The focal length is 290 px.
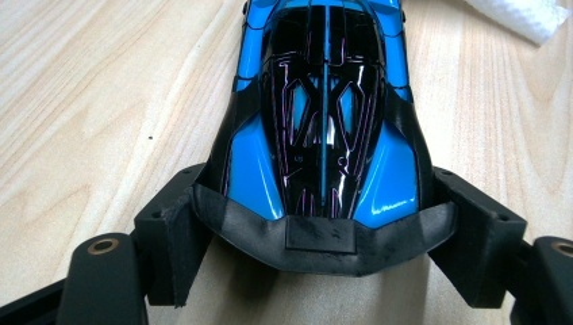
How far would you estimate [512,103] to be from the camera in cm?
12.7

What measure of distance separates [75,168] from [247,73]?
0.082 m

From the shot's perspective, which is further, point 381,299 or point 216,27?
point 216,27

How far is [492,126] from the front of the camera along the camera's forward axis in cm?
12.2

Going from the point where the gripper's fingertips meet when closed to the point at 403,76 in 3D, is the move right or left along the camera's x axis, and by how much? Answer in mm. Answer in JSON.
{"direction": "right", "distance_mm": 26}

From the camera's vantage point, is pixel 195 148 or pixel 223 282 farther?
pixel 195 148

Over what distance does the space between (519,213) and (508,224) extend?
5.9 centimetres

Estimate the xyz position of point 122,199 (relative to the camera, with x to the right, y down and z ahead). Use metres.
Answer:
(-0.061, 0.014, 0.109)

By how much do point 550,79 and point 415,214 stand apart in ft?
0.403

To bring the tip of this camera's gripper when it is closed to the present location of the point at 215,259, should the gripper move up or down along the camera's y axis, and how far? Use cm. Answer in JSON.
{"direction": "down", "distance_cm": 2.6}

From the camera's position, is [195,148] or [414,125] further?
[195,148]

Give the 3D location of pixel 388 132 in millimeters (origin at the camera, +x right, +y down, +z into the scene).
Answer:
(27, -8, 77)

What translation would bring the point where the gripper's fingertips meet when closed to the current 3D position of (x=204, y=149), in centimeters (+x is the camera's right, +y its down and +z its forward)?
(-4.2, -1.3, 0.5)

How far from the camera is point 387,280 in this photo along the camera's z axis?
0.097m

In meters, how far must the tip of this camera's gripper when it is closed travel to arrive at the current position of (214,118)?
0.049

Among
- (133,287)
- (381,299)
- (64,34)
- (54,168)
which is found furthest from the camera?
(64,34)

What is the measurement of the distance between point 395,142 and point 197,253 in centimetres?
6.0

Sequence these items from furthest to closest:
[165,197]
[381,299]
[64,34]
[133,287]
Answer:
1. [64,34]
2. [381,299]
3. [165,197]
4. [133,287]

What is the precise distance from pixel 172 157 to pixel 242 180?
0.056m

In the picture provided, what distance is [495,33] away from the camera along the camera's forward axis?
0.146 meters

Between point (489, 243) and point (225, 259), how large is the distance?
77 millimetres

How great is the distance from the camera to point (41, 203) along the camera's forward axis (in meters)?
0.109

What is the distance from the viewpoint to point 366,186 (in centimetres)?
7.1

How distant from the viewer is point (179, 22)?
0.150 m

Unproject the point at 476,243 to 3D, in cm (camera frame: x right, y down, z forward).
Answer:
(4.3, 1.8, 6.6)

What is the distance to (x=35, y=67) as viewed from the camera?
0.137 meters

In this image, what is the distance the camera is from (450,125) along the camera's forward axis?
4.83 inches
